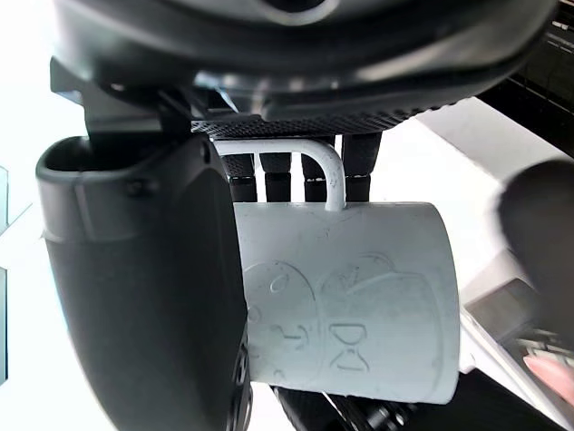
Find which of pixel column 281, row 377 and pixel column 145, row 379 lies farther from the camera.
=> pixel column 281, row 377
Find which of pixel column 158, row 288 and pixel column 288, row 329 lies farther from the camera.
=> pixel column 288, row 329
Pixel column 279, row 151 — depth?
=> 89 mm
depth of pixel column 455, row 318
=> 70 mm
What distance separates pixel column 145, row 379 from pixel column 279, row 151?
=> 68 mm
Give the depth of pixel column 328, row 130 relative to the camera.
=> 79 mm
